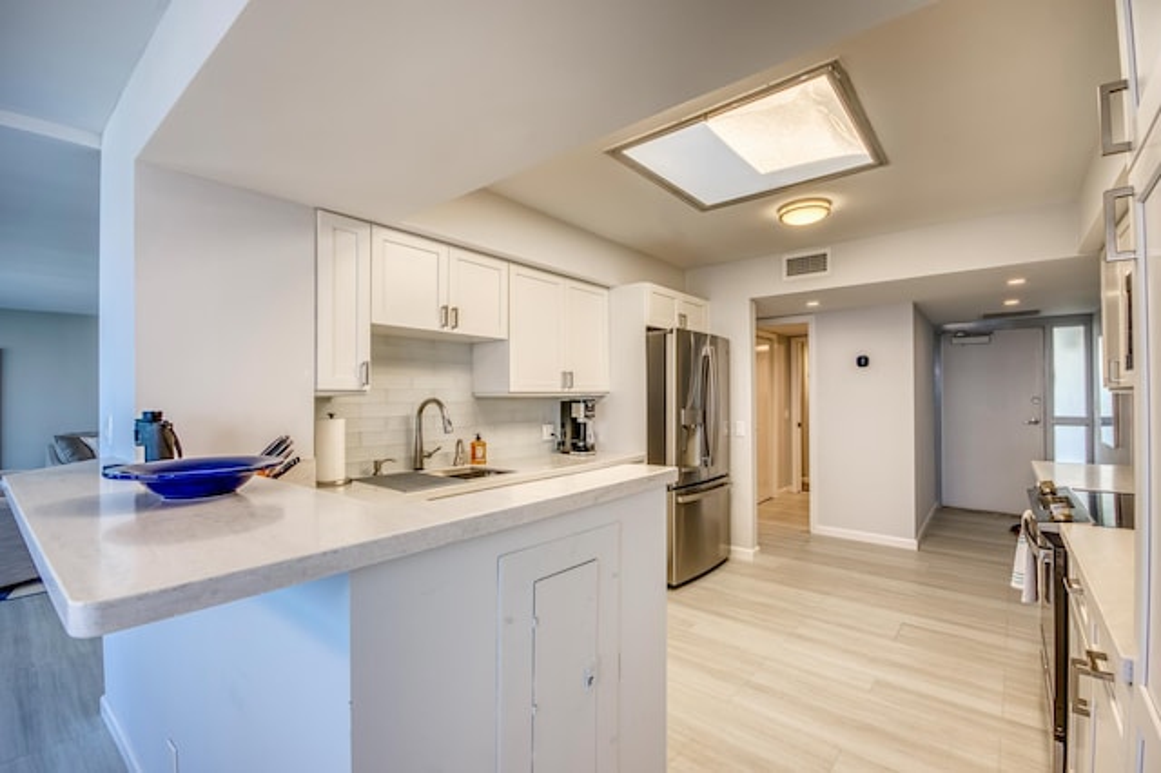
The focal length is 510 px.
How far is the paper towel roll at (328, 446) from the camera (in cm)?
242.6
